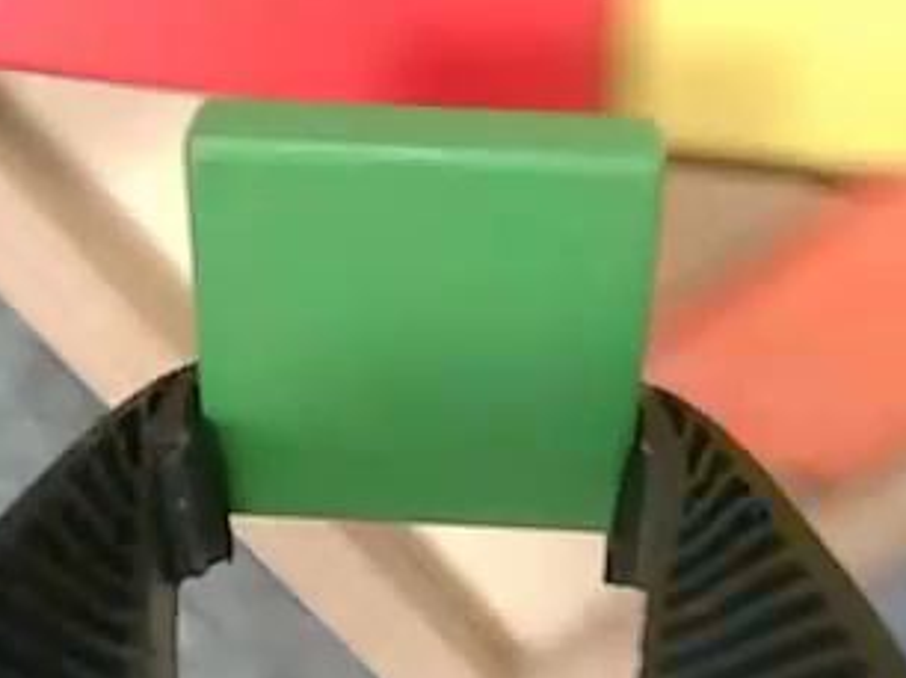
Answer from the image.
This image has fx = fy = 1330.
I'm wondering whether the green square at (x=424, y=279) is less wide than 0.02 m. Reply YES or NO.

NO.

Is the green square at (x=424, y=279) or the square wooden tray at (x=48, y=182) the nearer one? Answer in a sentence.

Of the square wooden tray at (x=48, y=182) and the green square at (x=424, y=279), the one nearer the lens is the green square.

